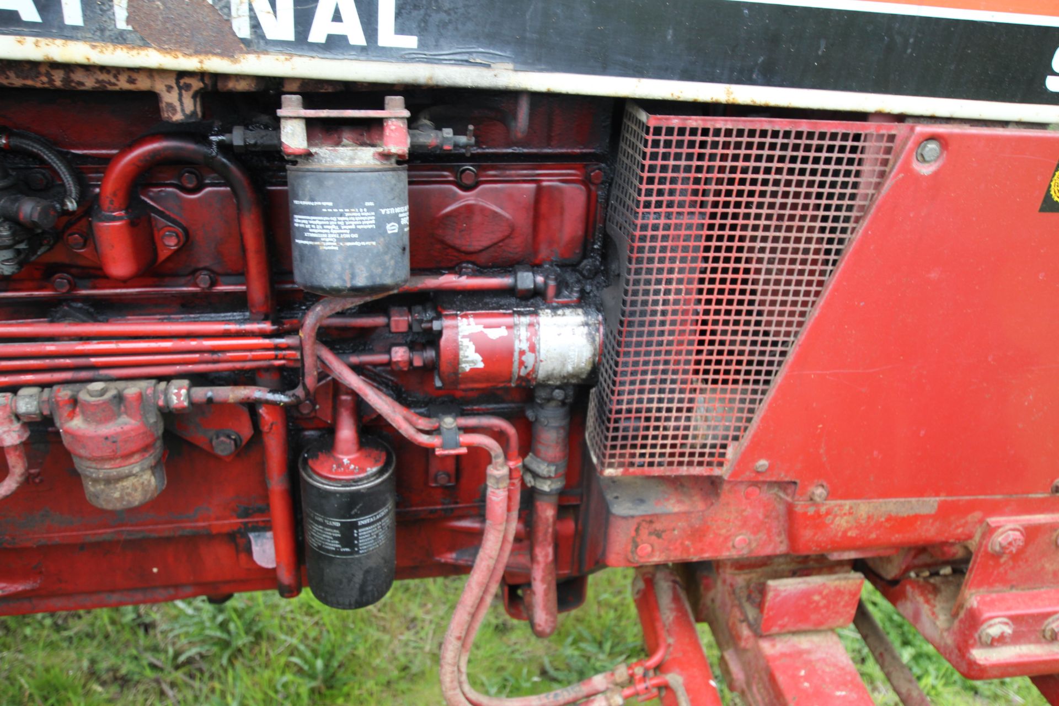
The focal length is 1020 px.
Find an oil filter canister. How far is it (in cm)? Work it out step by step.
Position in the image: (349, 524)
Opposite edges: (352, 606), (364, 439)
Size in pixels = sqrt((364 - 352)^2 + (606 - 439)^2) = 167 px
Actual size: about 17.2 cm
Depth = focal length * actual size / size in pixels = 1020 * 17.2 / 167 = 105.1 cm
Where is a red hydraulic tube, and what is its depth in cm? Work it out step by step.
Position in the image: (281, 497)
Opposite edges: (270, 405), (291, 597)
Size in pixels = sqrt((291 - 270)^2 + (597 - 405)^2) = 193 px
Actual size: about 20.4 cm
Depth = focal length * actual size / size in pixels = 1020 * 20.4 / 193 = 107.8 cm
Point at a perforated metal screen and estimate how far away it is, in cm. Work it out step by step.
Position in the image: (718, 273)
Opposite edges: (622, 473), (791, 121)
Size in pixels = sqrt((791 - 622)^2 + (473 - 121)^2) = 390 px
Actual size: about 36.8 cm
Depth = focal length * actual size / size in pixels = 1020 * 36.8 / 390 = 96.2 cm
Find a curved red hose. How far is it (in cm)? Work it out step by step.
Position in the image: (126, 222)
Opposite edges: (103, 179), (266, 251)
Size in pixels = sqrt((266 - 103)^2 + (251 - 179)^2) = 178 px
Actual size: about 16.2 cm
Depth = focal length * actual size / size in pixels = 1020 * 16.2 / 178 = 92.8 cm
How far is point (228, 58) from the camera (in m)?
0.813
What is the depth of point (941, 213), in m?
0.919
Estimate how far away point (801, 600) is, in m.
1.112
